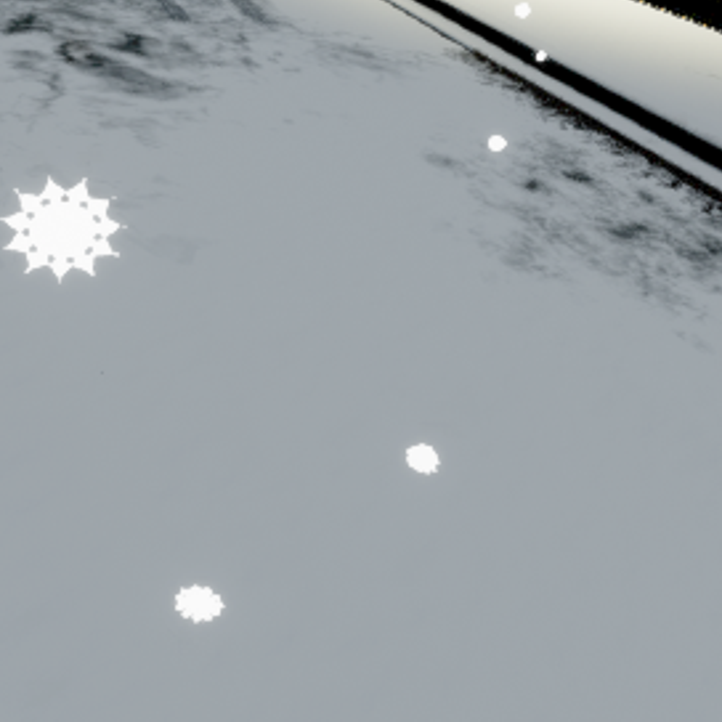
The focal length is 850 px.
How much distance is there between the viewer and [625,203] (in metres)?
6.34

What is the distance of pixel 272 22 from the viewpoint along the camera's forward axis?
8908mm

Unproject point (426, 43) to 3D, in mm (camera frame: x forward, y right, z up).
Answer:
(9510, 758, 3736)

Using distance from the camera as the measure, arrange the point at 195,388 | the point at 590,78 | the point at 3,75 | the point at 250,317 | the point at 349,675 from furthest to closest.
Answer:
the point at 590,78
the point at 3,75
the point at 250,317
the point at 195,388
the point at 349,675

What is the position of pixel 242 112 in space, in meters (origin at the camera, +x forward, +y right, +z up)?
(6.26, -0.92, 1.92)

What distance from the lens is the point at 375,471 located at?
10.9 feet

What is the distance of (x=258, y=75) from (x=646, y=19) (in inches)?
321

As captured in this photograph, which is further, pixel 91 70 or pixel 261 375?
pixel 91 70

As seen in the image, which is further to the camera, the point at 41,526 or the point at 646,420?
the point at 646,420

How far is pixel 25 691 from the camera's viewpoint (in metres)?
2.33

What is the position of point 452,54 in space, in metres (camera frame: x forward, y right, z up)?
(9.30, 1.04, 3.52)

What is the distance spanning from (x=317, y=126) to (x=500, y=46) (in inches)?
172

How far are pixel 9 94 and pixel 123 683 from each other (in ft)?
14.9

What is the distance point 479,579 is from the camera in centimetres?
302

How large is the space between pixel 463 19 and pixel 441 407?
26.4 feet

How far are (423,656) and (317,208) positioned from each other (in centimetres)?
299

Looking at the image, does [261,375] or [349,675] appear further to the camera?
[261,375]

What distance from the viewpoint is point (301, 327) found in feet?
13.1

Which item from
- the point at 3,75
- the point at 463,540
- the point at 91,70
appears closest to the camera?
the point at 463,540

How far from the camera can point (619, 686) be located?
2815 millimetres

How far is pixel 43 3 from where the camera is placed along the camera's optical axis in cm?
772

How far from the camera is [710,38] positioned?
483 inches

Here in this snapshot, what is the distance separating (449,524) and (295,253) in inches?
74.7
